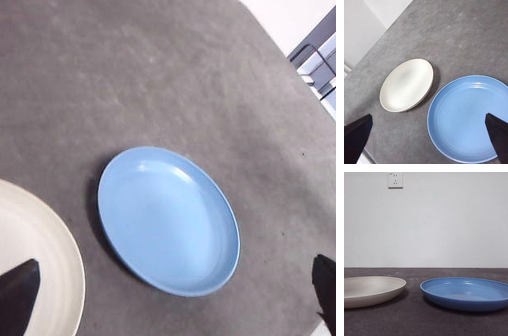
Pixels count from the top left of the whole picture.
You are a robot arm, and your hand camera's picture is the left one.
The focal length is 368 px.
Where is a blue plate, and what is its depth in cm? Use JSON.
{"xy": [168, 219], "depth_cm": 46.2}
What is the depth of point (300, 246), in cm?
59.8
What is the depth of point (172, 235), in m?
0.451
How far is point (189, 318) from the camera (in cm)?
40.8
